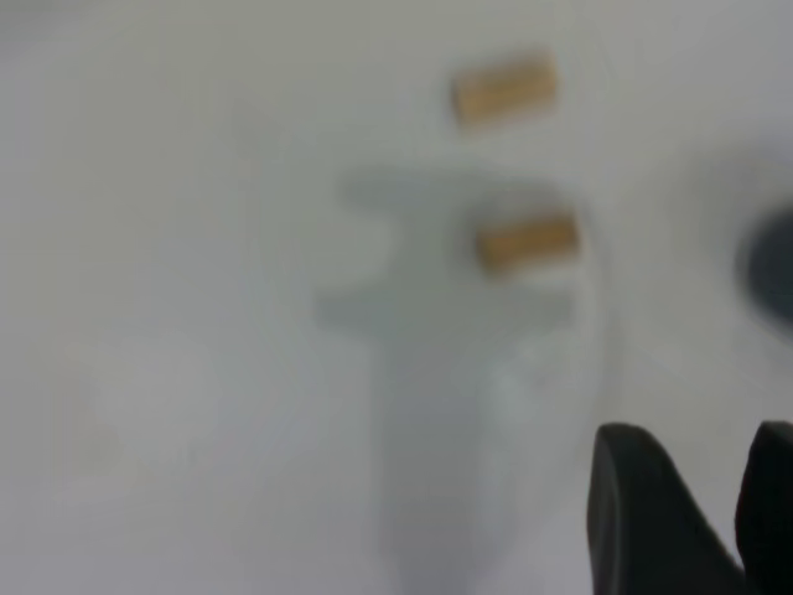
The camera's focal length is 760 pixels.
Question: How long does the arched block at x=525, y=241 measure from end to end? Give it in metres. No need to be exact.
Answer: It measures roughly 0.06 metres.

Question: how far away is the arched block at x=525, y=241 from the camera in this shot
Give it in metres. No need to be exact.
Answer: I'd say 0.47 metres.

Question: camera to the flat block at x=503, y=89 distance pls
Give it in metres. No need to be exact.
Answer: The camera is 0.48 metres from the flat block at x=503, y=89.

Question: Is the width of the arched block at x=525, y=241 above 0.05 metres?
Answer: No

